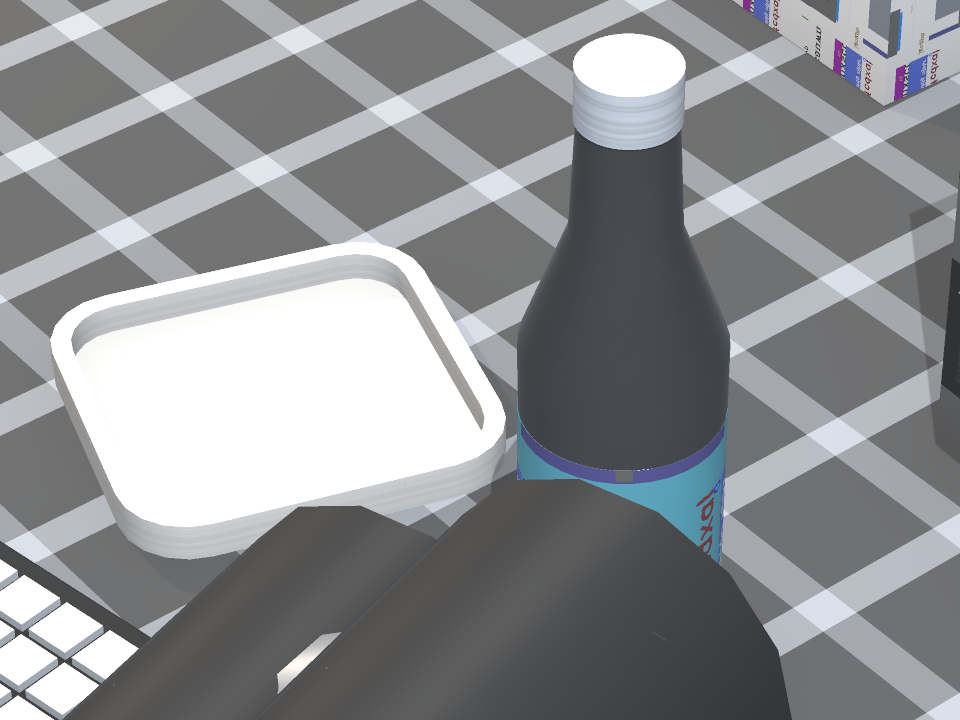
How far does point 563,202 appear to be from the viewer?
1.350 meters

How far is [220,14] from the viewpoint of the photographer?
1.446 meters

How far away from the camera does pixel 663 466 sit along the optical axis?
3.476ft

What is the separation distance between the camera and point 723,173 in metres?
1.363

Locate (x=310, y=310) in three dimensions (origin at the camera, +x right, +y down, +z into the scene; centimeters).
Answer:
(-5.8, -1.7, 129.8)

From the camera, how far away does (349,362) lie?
50.22 inches

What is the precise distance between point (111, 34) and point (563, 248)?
43.6cm

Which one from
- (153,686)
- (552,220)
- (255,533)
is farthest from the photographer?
(552,220)

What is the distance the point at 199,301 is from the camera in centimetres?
129.5

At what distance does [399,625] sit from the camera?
0.776 metres

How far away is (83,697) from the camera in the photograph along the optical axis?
1130 mm

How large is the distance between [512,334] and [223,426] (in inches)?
4.28

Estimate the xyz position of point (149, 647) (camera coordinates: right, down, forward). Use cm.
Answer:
(-7.2, 6.3, 83.0)

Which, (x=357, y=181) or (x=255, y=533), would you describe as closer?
(x=255, y=533)

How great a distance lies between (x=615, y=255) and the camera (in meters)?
1.029

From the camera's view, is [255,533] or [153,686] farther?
[255,533]

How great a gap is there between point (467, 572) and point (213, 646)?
66 mm

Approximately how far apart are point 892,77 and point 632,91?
0.406 m

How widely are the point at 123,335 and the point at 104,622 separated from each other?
0.511 ft

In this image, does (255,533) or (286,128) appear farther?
(286,128)

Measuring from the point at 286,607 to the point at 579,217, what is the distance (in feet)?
0.764

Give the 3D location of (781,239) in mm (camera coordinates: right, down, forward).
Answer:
(106, -42, 1332)

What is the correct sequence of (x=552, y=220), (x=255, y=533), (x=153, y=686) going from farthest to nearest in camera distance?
(x=552, y=220)
(x=255, y=533)
(x=153, y=686)
